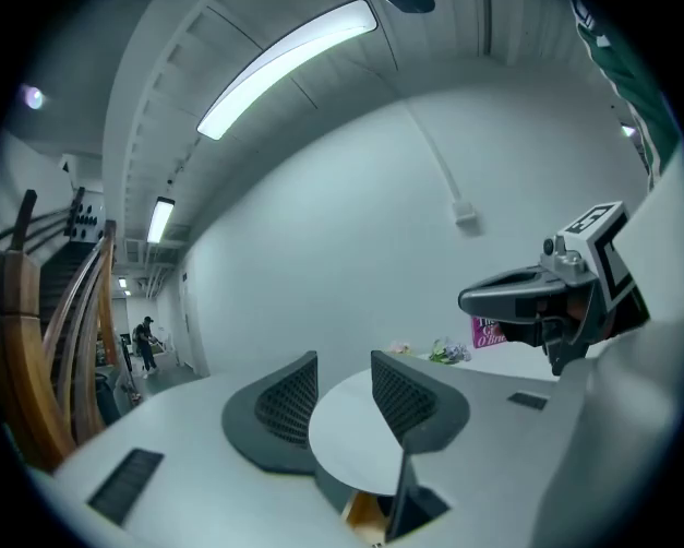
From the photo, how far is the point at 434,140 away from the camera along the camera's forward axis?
635 mm

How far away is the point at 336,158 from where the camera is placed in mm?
891

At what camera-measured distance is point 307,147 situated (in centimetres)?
100.2

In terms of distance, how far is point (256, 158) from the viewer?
1282 millimetres

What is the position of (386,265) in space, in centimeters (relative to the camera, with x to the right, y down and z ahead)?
(21.1, -3.9, 75.9)

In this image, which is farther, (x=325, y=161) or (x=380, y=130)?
(x=325, y=161)

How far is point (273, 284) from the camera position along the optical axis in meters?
1.10

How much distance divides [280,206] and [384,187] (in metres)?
0.73

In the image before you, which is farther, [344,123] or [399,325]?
[344,123]

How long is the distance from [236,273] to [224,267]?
0.26 meters

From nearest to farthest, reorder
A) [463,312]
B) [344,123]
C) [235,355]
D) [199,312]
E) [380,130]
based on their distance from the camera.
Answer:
[463,312], [380,130], [344,123], [235,355], [199,312]

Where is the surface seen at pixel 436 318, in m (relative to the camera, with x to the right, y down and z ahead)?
(0.417, 0.195, 0.651)

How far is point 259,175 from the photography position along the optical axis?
1.24m

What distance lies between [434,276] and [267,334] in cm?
116.0

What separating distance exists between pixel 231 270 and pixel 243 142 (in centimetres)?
120.1

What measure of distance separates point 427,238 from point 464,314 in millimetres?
372

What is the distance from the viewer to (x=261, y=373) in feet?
3.90

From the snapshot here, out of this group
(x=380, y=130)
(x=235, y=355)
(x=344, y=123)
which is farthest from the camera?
(x=235, y=355)

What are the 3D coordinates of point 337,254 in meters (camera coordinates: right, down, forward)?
(-0.024, -0.103, 0.877)

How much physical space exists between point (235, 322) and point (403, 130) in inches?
76.49

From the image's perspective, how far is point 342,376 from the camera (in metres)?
0.85

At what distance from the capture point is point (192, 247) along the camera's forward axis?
200.2 centimetres

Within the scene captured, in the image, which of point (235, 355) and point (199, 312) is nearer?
point (235, 355)
